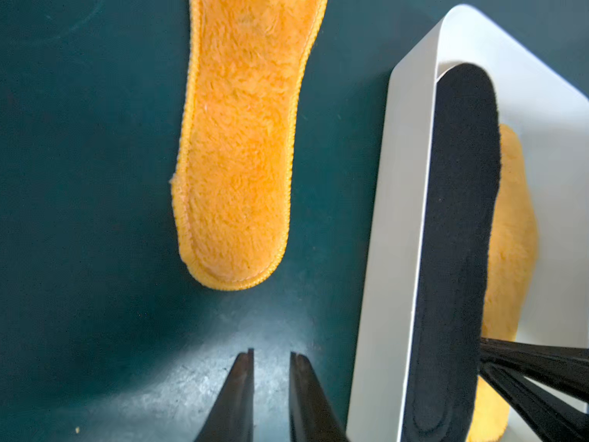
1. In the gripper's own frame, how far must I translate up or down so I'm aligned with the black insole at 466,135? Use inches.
up 2.4 inches
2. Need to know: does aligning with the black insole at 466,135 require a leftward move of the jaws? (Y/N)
N
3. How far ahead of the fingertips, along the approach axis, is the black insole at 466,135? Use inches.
4.2 inches
